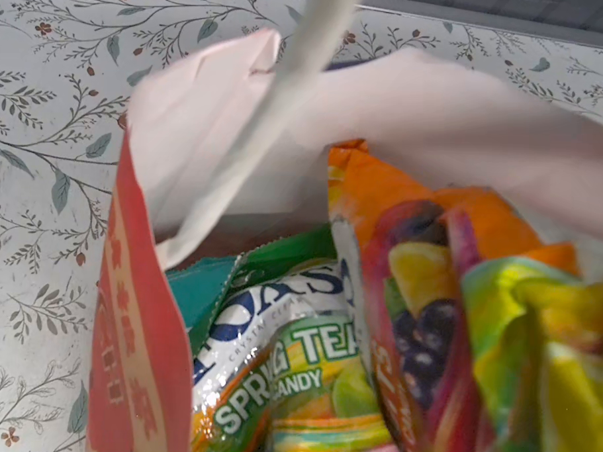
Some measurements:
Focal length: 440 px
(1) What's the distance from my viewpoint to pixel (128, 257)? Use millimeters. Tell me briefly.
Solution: 92 mm or so.
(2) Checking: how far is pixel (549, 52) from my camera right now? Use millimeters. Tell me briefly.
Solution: Estimated at 599 mm.
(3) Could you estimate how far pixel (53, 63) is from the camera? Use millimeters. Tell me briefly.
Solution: Looks like 386 mm.
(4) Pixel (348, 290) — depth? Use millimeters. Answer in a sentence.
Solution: That's 179 mm.
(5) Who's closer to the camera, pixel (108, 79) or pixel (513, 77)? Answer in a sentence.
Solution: Pixel (108, 79) is the nearer one.
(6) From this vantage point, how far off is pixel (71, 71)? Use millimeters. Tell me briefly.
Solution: Roughly 389 mm from the viewpoint.
